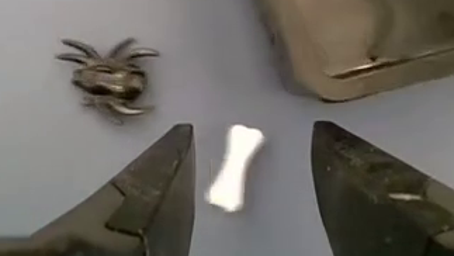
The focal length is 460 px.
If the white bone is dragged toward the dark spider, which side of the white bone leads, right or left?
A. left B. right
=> A
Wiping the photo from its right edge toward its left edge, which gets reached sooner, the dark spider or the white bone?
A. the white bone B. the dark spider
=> A
